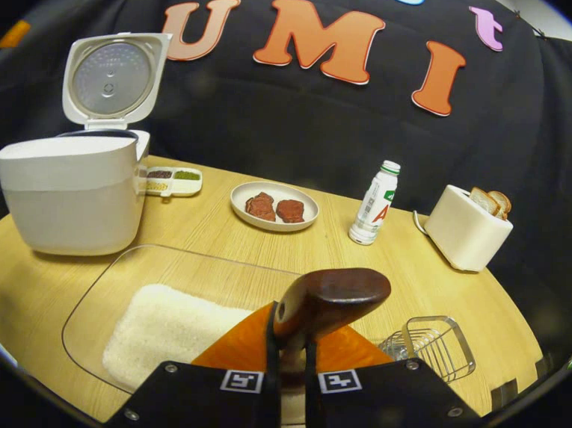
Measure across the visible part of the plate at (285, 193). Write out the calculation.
Real size: about 21.0 cm
Edge pixels: (230, 194), (315, 218)
Size in pixels = sqrt((315 - 230)^2 + (218 - 194)^2) = 88 px
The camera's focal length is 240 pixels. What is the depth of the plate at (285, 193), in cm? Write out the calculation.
Distance = focal length * real size / size in pixels = 240 * 21.0 / 88 = 57.3 cm
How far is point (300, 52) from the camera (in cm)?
59.3
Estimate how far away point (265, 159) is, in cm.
78.0
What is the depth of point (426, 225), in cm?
60.0
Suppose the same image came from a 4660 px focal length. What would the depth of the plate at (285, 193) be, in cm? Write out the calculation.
Distance = focal length * real size / size in pixels = 4660 * 21.0 / 88 = 1112.0 cm
